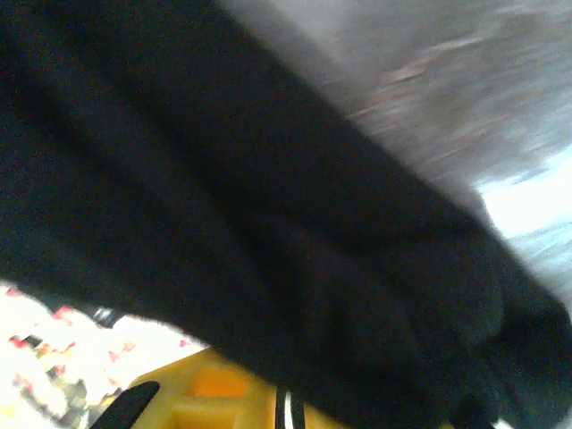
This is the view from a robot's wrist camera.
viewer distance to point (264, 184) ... 2.6 inches
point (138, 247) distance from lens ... 2.5 inches
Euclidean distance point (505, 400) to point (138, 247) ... 3.1 inches
